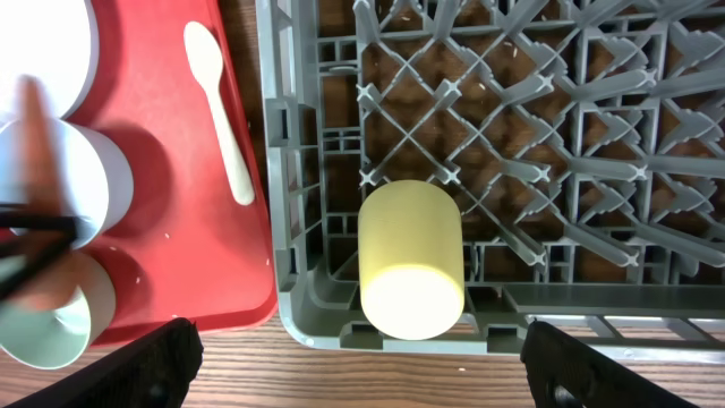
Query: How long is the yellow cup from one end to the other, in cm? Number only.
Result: 9.2
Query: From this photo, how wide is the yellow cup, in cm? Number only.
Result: 6.0
